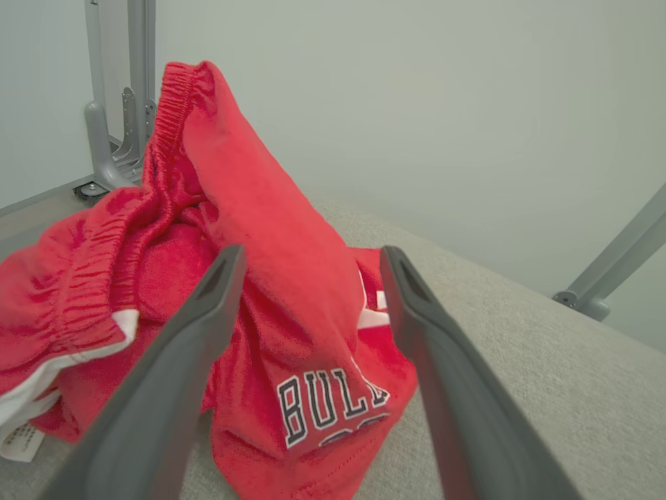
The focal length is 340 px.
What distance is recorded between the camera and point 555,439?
8.31 inches

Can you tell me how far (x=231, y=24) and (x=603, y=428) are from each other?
0.654 meters

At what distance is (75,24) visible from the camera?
0.493 metres

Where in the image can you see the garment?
(274,223)

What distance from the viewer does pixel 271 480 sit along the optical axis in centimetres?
13.7

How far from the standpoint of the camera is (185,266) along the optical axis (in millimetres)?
149

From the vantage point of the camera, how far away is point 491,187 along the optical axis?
57.3cm

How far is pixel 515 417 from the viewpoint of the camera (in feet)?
0.213

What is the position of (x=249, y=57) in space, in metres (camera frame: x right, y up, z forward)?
(-0.138, 0.321, 0.542)

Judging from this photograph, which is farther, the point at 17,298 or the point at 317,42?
the point at 317,42

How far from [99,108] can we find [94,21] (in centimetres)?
14.4

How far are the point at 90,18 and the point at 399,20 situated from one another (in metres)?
0.504

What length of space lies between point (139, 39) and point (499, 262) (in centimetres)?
75.2

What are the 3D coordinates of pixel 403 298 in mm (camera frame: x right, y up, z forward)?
(18, -12, 91)

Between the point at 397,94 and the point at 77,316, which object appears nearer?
the point at 77,316

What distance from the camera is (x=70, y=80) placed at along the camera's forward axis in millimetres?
525

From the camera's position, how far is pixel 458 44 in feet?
1.558

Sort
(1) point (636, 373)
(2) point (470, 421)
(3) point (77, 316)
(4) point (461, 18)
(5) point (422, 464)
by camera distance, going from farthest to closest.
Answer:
(4) point (461, 18) → (1) point (636, 373) → (5) point (422, 464) → (3) point (77, 316) → (2) point (470, 421)
